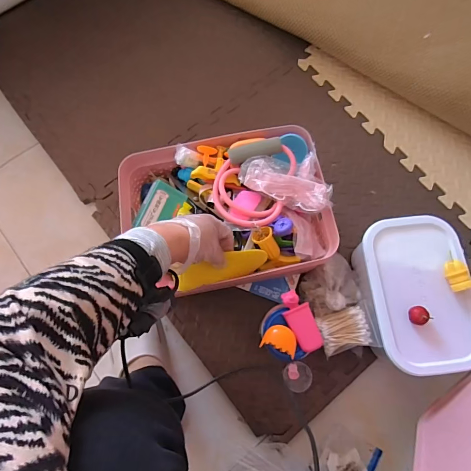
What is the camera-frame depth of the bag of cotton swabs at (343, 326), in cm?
58.0
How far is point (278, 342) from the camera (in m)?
0.53
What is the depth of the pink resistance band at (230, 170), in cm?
60.7
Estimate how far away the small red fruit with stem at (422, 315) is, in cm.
55.2
